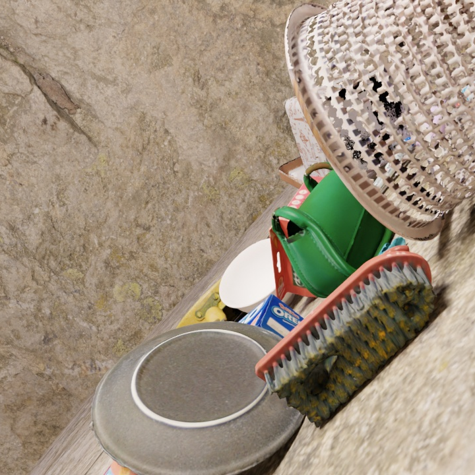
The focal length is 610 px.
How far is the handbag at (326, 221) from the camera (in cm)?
64.0
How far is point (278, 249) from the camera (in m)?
0.714
